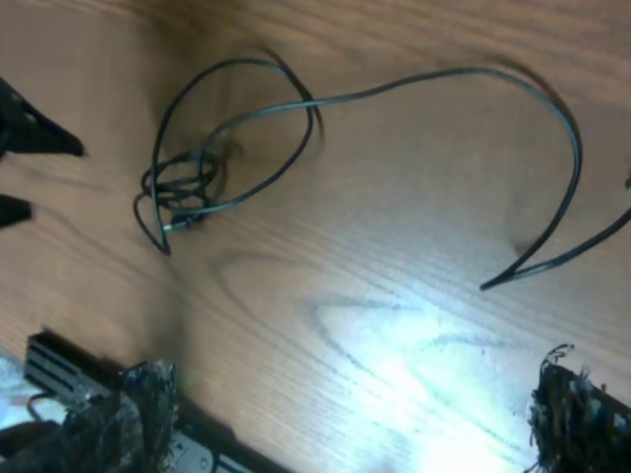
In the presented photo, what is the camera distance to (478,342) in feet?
1.186

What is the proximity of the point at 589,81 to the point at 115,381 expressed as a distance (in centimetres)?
54.8

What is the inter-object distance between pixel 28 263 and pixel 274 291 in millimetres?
369

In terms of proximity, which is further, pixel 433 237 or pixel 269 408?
pixel 269 408

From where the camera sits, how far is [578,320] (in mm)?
327

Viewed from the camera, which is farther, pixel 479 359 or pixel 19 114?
pixel 479 359

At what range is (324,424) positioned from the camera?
0.431 meters

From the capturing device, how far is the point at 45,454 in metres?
0.064

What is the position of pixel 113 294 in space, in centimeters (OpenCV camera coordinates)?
(-23.0, 6.6, 54.8)

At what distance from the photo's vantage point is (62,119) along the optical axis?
56.4 centimetres

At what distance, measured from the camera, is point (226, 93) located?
45.4cm

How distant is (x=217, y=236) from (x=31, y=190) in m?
0.293

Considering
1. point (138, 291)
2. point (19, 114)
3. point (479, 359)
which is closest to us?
point (19, 114)

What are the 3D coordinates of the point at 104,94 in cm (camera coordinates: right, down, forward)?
(-23.1, -15.6, 52.9)

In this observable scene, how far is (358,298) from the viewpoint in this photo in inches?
16.02

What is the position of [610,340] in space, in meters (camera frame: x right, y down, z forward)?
(0.209, 0.074, 0.319)

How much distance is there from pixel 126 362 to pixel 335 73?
1.296 feet

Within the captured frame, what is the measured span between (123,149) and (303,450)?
1.197 feet

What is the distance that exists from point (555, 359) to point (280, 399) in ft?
0.821

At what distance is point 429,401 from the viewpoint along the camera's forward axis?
0.383 m

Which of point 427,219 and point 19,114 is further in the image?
point 427,219

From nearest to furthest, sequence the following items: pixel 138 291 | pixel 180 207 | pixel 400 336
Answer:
pixel 400 336 < pixel 180 207 < pixel 138 291

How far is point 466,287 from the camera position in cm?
36.3
